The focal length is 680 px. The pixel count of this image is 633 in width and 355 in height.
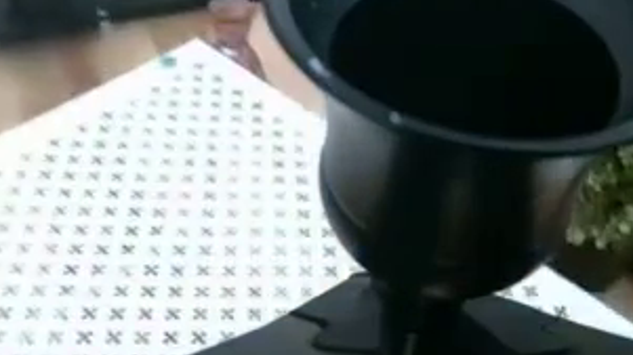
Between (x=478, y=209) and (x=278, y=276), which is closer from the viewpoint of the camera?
(x=478, y=209)

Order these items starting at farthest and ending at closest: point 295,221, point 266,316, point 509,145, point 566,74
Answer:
1. point 295,221
2. point 266,316
3. point 566,74
4. point 509,145

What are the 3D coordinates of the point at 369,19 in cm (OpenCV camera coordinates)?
(0.7, -1.9, 8.4)

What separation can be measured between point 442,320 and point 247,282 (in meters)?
0.220

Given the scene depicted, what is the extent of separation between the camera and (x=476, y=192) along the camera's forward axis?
0.217 ft

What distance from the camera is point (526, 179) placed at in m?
0.065

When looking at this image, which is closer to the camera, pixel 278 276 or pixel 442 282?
pixel 442 282

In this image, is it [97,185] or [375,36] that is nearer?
[375,36]

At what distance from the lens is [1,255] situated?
29.9 centimetres

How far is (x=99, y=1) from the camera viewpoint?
0.679 m

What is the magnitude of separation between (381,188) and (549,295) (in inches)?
10.20

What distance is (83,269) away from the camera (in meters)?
0.298

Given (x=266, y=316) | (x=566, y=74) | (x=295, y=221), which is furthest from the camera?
(x=295, y=221)

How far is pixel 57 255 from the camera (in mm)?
302

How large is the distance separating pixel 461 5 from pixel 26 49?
0.645 metres

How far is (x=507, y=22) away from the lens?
8.7 centimetres

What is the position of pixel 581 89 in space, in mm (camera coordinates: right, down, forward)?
(32, -11, 83)

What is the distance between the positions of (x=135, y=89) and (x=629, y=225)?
11.26 inches

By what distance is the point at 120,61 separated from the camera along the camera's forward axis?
0.653 meters

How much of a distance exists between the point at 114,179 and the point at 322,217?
103 mm

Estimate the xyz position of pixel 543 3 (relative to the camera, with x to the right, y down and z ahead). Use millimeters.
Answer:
(28, -22, 84)

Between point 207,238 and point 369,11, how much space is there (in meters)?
0.243

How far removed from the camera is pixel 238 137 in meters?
0.364
